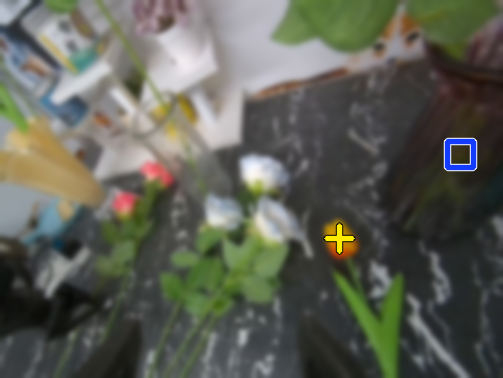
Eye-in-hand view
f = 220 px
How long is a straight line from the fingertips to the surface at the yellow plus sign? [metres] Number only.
0.237
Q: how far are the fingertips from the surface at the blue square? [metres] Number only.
0.221
